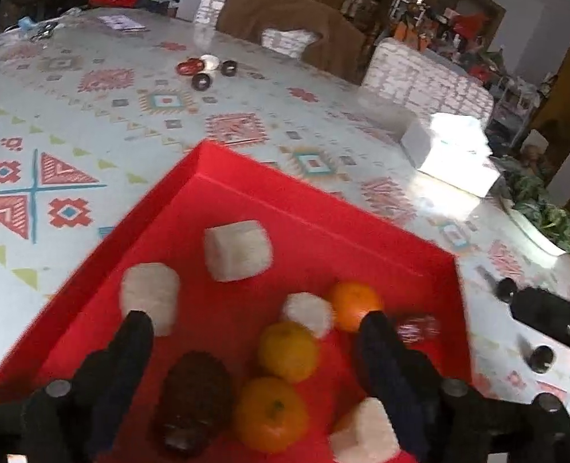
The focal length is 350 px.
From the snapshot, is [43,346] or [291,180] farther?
[291,180]

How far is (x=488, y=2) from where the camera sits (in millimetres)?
3310

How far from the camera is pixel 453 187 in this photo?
48.4cm

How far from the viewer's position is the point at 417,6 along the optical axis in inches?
91.18

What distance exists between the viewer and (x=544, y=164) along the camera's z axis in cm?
280.2

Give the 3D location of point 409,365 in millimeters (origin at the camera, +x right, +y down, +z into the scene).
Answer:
(34, 35, 85)

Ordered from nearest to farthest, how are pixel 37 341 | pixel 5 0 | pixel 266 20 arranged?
pixel 37 341, pixel 266 20, pixel 5 0

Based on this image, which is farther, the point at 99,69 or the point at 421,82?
the point at 421,82

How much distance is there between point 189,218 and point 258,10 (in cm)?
81.8

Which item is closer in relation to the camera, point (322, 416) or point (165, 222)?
point (322, 416)

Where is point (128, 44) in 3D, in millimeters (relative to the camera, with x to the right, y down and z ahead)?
(-256, -311, 483)

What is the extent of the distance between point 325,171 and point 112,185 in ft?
0.71

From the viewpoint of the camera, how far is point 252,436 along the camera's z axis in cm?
13.1

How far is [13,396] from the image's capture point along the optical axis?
0.360 feet

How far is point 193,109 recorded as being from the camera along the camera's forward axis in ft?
1.23

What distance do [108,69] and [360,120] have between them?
386mm

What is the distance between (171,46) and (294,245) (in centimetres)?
47.3

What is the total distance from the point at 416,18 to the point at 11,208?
299.6cm

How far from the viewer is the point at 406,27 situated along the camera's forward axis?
222.5 centimetres

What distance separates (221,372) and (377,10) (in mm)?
3314

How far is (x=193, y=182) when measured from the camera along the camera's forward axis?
0.27 meters

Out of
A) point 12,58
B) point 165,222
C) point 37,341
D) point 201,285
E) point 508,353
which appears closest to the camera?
point 37,341

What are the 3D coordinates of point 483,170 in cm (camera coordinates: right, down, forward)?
(29.9, -8.8, 46.3)
